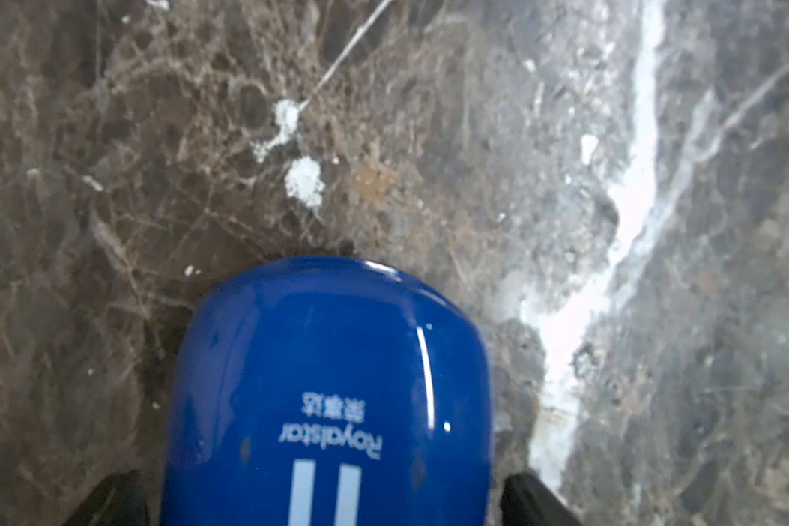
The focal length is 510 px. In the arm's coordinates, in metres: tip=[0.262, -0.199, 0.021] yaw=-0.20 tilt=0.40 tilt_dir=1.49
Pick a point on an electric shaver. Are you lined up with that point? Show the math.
Electric shaver: at (324, 386)
Going straight down, the gripper lands at: (321, 495)
Error right in the picture ≈ 0.001 m
Error up in the picture ≈ 0.028 m
Picture right, in the arm's axes = (cos(yaw), sin(yaw)) = (cos(-0.20), sin(-0.20)) = (0.980, -0.199)
Picture up, in the arm's axes = (-sin(yaw), cos(yaw)) = (0.199, 0.980)
Move = error right · picture right + error up · picture up = 0.001 · (0.980, -0.199) + 0.028 · (0.199, 0.980) = (0.007, 0.027) m
Target = tip + move = (0.262, -0.199) + (0.007, 0.027) = (0.269, -0.172) m
Distance to move = √(0.007² + 0.027²) = 0.028 m
Lined up (within 0.02 m)? 0.028 ≥ 0.02, so no
